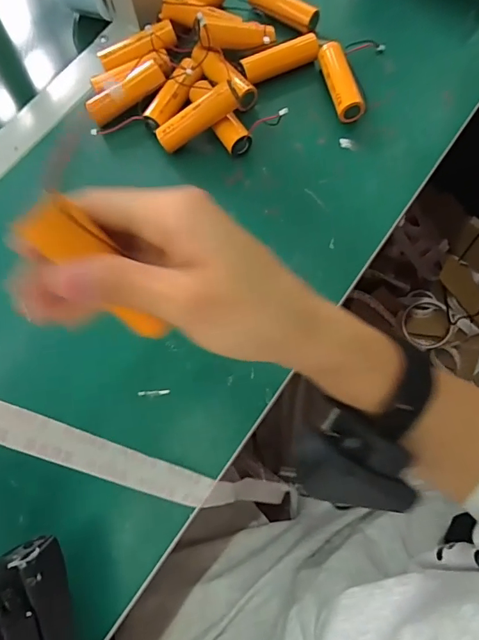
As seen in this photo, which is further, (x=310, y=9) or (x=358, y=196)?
(x=310, y=9)

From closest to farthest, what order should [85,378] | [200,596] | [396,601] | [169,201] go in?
[169,201]
[396,601]
[85,378]
[200,596]

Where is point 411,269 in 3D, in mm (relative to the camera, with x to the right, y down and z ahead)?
(328, -96, 822)

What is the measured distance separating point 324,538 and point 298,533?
1.03 inches

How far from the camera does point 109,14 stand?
0.419m

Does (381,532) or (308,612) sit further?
(381,532)

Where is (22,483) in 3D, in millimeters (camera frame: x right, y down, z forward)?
(-146, 110, 289)

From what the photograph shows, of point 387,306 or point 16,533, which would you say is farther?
point 387,306

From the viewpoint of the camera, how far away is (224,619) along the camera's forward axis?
379 mm

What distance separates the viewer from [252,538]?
436mm

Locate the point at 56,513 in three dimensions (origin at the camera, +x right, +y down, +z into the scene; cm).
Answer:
(-12.4, 13.1, 29.2)

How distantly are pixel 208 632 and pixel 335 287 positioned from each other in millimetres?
318

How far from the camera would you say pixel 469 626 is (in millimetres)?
206

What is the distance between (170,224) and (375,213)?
22.8cm

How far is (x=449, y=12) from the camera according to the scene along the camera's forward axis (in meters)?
0.416

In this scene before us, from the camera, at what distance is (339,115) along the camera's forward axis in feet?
1.197

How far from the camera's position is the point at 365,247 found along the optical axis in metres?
0.334

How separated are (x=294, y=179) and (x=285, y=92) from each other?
0.098 m

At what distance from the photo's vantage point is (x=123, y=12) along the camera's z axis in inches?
16.01

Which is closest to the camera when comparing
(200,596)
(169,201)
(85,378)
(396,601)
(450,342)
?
(169,201)

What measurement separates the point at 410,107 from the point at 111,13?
29.8 centimetres

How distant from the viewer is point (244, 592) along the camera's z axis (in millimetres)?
386

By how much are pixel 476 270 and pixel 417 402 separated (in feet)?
2.325
